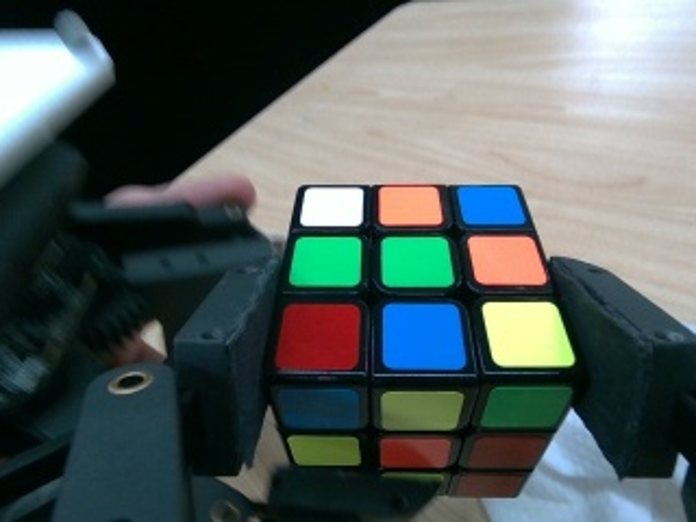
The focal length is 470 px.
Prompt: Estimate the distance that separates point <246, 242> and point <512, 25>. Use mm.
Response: 401 mm

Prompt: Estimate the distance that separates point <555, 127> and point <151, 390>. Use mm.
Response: 312 mm

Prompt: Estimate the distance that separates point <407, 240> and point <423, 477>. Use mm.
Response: 49 mm

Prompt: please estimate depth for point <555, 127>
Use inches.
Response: 12.1 in

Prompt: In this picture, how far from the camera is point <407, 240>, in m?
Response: 0.098 m

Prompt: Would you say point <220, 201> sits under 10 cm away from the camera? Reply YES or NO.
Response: NO

